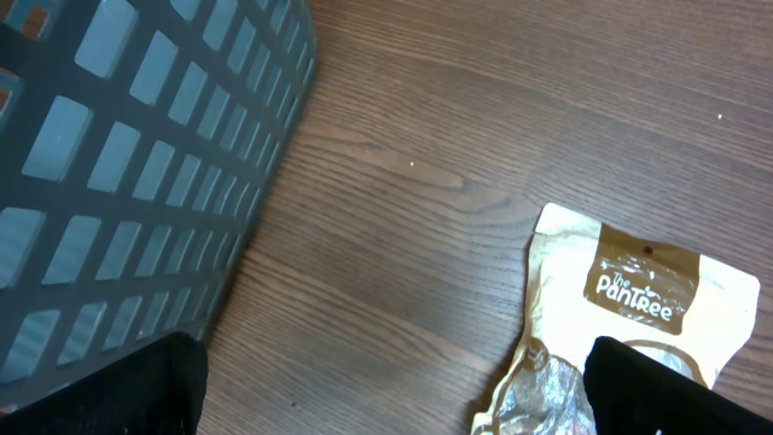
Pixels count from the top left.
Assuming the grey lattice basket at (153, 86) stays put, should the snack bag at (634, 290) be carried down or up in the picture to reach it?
up

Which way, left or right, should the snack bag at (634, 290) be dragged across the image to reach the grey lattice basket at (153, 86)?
left

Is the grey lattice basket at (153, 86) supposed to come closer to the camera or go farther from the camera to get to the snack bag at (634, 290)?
farther

